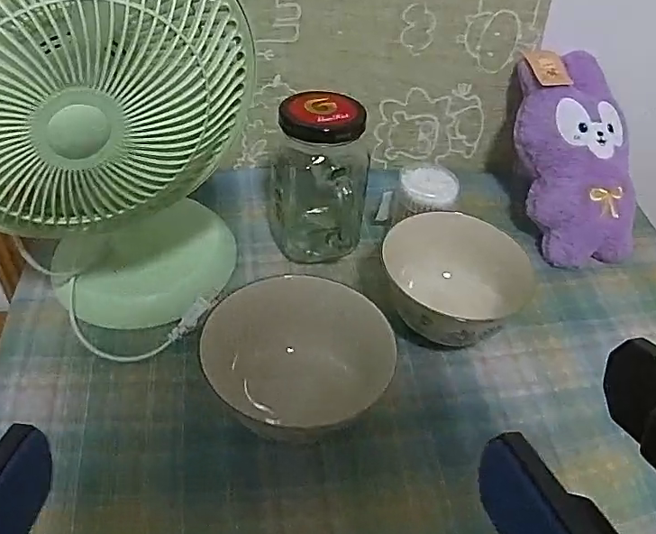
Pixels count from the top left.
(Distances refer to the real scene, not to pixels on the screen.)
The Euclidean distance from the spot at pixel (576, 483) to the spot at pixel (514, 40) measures 17.0 inches.
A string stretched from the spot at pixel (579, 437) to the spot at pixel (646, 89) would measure 17.8 inches.
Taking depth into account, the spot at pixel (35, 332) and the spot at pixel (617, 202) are 22.3 inches apart.
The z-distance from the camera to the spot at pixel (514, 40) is 20.9 inches.
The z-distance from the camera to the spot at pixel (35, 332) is 16.6 inches.
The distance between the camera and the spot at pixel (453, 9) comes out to 19.8 inches.
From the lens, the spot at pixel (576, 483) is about 14.2 inches away.
